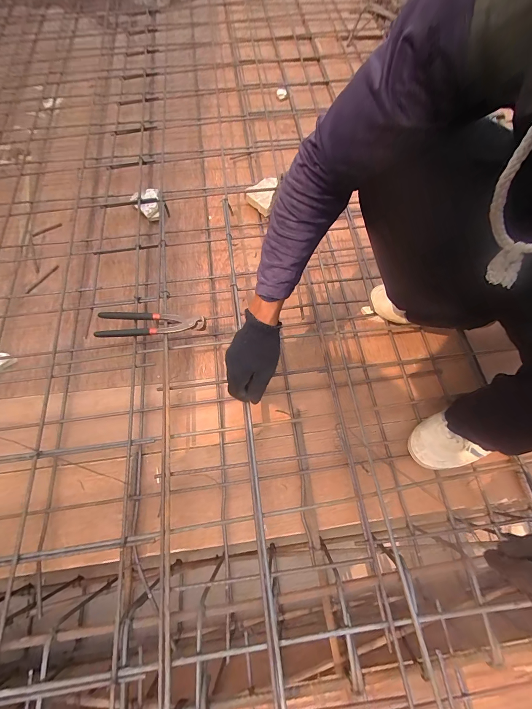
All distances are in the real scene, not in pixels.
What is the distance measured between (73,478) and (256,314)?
44.3 centimetres

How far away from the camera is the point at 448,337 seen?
2.169 feet

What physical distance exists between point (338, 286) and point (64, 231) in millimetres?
711

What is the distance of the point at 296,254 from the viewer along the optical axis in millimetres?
409

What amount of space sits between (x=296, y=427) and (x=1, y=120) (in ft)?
4.304

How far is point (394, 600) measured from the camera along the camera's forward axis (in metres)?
0.602

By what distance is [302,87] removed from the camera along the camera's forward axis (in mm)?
1039

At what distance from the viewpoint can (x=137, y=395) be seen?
1.958 ft

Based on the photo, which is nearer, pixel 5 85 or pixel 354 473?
pixel 354 473

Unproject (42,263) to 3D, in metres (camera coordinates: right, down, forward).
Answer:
(-0.531, -0.217, 0.711)

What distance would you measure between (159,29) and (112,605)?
1.899 metres

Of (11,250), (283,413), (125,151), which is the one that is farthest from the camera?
(125,151)

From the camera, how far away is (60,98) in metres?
1.000

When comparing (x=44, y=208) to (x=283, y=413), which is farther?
(x=44, y=208)

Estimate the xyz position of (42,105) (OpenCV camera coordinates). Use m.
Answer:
(-0.736, -0.821, 0.984)

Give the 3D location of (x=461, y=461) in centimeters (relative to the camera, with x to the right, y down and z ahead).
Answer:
(33.4, 18.3, 51.1)

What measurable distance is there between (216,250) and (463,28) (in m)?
0.608

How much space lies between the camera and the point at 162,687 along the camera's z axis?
38.2cm

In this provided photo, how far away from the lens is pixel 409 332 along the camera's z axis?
678 millimetres

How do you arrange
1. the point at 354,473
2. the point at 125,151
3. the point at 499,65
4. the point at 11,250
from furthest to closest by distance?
the point at 125,151 → the point at 11,250 → the point at 354,473 → the point at 499,65

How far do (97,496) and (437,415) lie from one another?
615mm

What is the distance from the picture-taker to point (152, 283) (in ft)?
2.292

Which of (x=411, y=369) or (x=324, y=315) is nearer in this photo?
(x=411, y=369)
